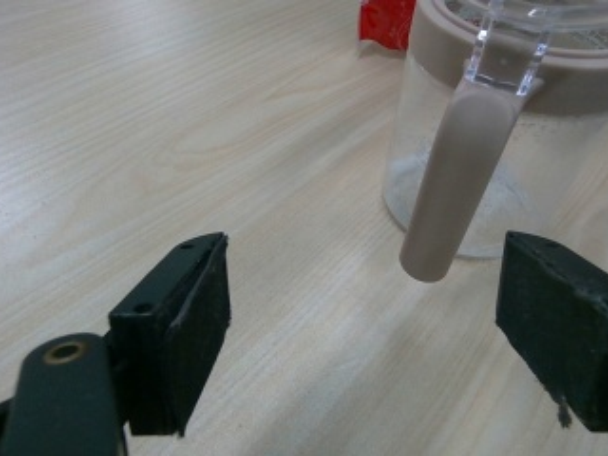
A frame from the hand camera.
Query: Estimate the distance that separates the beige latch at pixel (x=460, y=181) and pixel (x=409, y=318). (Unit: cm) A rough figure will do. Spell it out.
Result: Seven centimetres
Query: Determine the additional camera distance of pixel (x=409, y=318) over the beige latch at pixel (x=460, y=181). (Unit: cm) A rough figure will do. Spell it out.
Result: Five centimetres
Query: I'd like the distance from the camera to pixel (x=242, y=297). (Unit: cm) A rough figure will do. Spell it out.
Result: Seventeen centimetres
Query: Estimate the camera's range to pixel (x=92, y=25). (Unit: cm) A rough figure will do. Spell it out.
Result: Thirty-three centimetres
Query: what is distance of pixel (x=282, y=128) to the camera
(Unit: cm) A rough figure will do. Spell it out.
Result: Twenty-five centimetres
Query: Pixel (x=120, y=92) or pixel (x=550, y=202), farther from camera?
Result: Pixel (x=120, y=92)
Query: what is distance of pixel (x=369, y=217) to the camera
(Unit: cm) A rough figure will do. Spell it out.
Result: Twenty centimetres
